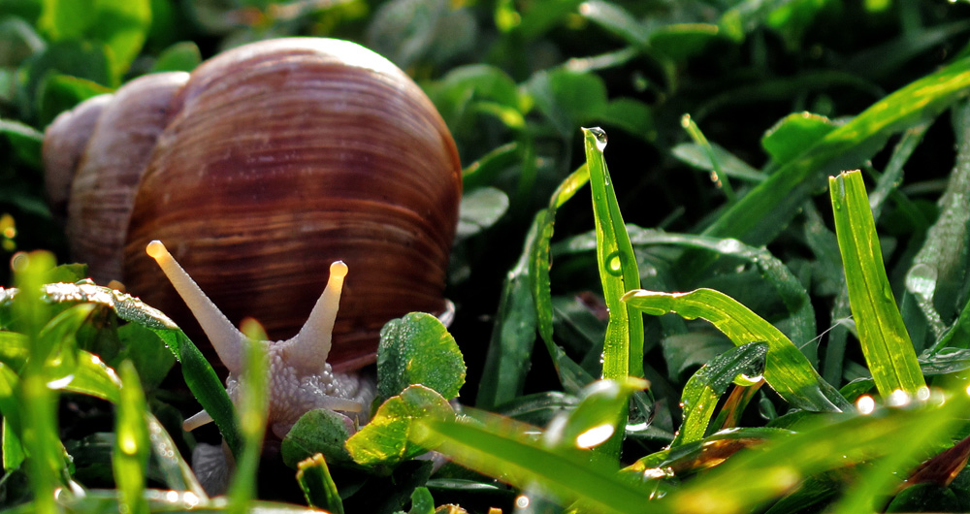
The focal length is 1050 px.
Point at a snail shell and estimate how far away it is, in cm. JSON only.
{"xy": [271, 186], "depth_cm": 10.5}
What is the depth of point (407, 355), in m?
0.091
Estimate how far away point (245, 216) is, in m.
0.105
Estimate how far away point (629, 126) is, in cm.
13.5
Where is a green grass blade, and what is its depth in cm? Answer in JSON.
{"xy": [615, 276], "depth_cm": 8.9}
